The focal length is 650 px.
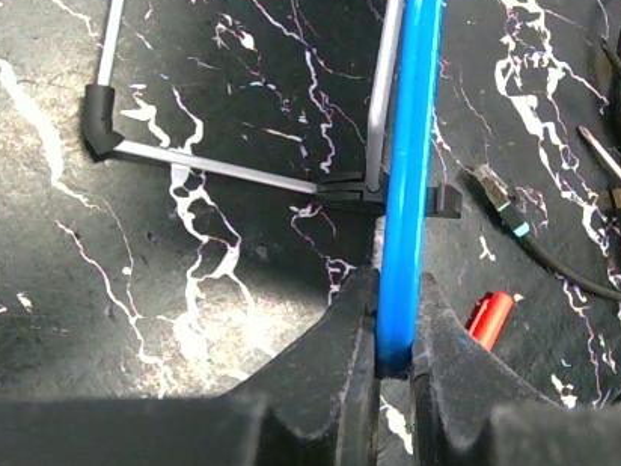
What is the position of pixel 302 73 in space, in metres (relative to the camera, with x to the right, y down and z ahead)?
(-0.003, -0.075, 0.304)

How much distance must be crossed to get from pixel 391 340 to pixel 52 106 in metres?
0.20

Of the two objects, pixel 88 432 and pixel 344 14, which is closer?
pixel 88 432

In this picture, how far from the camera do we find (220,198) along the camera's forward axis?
0.946 feet

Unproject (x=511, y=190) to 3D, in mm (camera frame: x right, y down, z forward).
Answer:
(113, -24, 353)

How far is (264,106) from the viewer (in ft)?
0.97

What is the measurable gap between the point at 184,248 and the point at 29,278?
58 mm

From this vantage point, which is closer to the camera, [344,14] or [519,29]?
[344,14]

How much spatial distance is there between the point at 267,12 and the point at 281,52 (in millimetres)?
18

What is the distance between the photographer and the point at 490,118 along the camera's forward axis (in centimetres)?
34.8

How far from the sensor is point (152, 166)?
0.28 metres

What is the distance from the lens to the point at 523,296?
1.166 ft

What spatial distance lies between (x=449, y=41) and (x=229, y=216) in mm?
152

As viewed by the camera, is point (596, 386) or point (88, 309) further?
point (596, 386)

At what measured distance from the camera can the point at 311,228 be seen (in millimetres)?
305

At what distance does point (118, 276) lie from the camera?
0.27 metres

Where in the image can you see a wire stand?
(228, 165)

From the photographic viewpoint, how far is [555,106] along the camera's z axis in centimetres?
36.7
